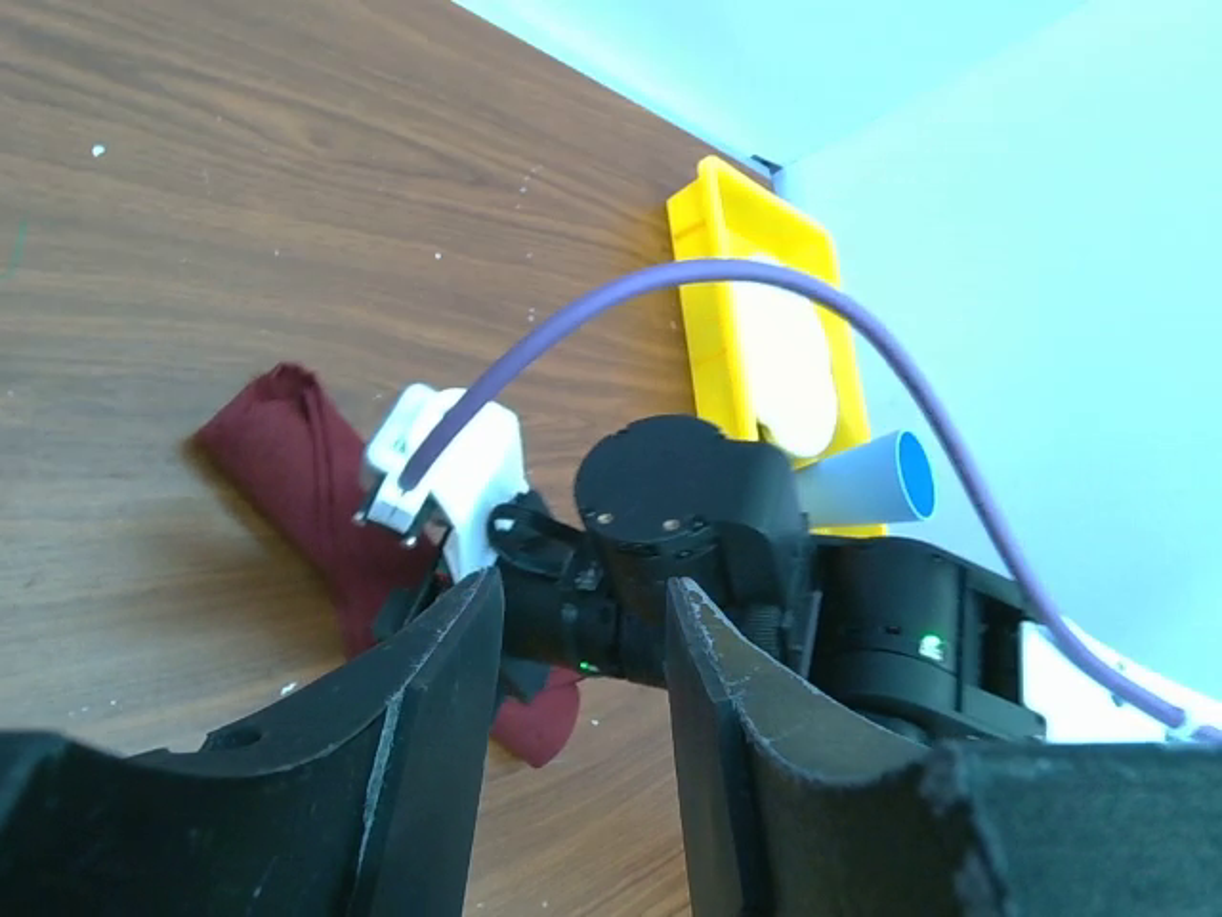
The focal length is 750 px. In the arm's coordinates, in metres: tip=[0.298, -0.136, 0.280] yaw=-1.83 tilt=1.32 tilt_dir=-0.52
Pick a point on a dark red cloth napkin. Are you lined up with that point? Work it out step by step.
Dark red cloth napkin: at (277, 440)
Where the gripper would land if lowered straight down: (162, 673)
Error right in the image ≈ 0.021 m
Error up in the image ≈ 0.110 m
Image right, in the arm's axes = (cos(yaw), sin(yaw)) = (cos(-1.83), sin(-1.83)) = (-0.256, -0.967)
Image up, in the arm's axes = (-sin(yaw), cos(yaw)) = (0.967, -0.256)
Move = error right × image right + error up × image up = 0.021 × (-0.256, -0.967) + 0.110 × (0.967, -0.256) = (0.101, -0.048) m
Goal = tip + move = (0.298, -0.136) + (0.101, -0.048) = (0.399, -0.184) m
Distance to move = √(0.101² + (-0.048)²) = 0.112 m
Lined up (within 0.02 m)? 0.112 ≥ 0.02, so no
